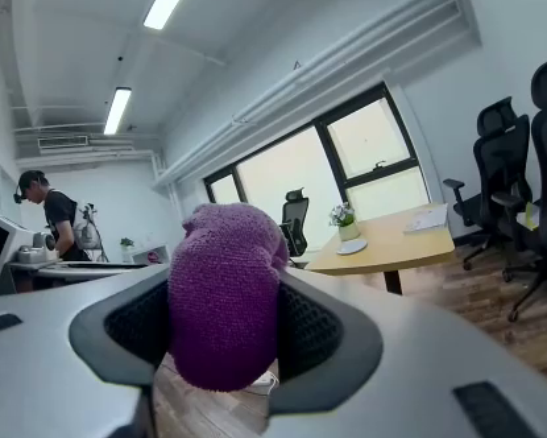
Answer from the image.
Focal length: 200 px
Point (388, 168) is how far from the camera? Roughly is fine.
Answer: 2.1 metres.
Tell me if point (360, 71) is farther away than point (156, 115). Answer yes or no.
Answer: No.
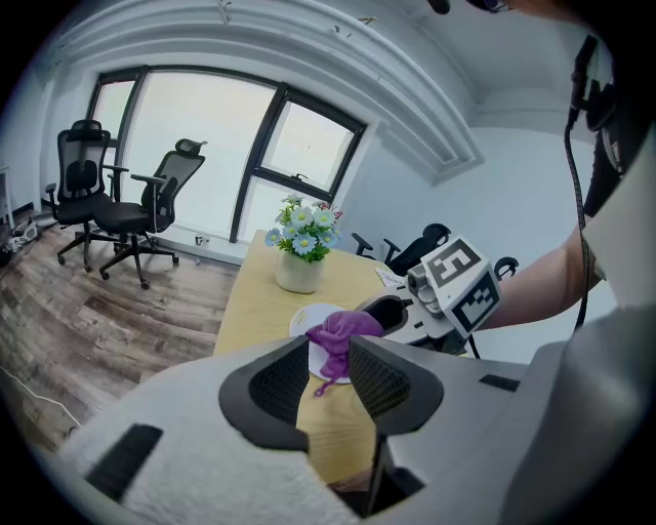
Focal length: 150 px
Point (221, 267) is how far from the camera? Roughly is fine.
Answer: 1.3 metres.
Tell me if point (226, 163) is farther away than point (196, 232). Answer yes or no.
Answer: No.
